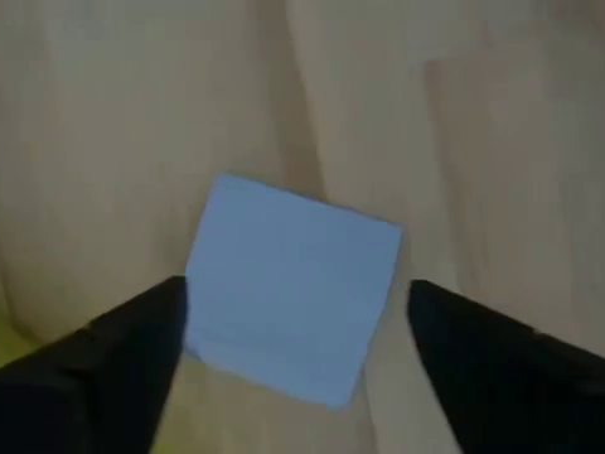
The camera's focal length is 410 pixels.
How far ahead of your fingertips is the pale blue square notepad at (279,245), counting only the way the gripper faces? about 48mm
